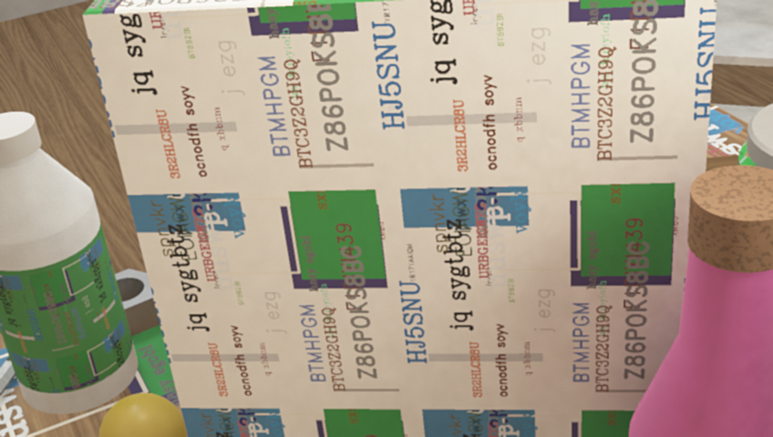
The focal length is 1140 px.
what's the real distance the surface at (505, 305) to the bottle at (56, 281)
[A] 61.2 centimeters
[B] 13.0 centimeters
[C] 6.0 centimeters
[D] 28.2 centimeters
D
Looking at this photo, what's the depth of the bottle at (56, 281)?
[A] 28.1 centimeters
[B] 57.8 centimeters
B
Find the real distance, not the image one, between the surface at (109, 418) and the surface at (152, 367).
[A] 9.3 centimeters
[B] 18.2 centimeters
A
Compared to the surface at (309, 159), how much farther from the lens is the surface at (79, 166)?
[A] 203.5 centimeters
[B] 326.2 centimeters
A
